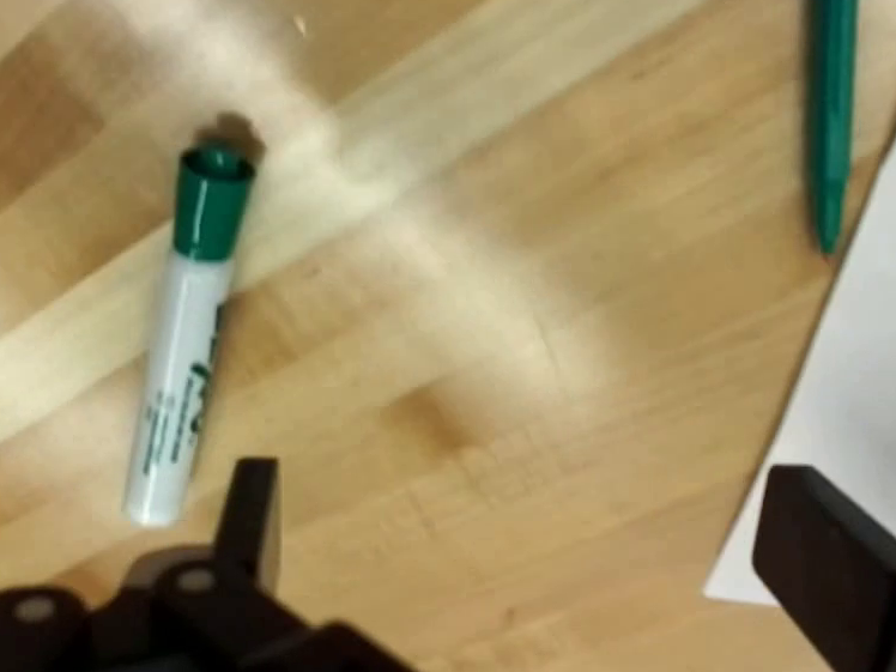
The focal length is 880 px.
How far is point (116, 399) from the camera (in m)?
0.252
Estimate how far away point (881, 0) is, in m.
0.181
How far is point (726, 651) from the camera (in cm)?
30.3
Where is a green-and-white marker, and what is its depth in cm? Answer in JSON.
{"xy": [213, 167], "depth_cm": 20.4}
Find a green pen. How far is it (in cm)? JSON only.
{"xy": [825, 146], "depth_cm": 19.1}
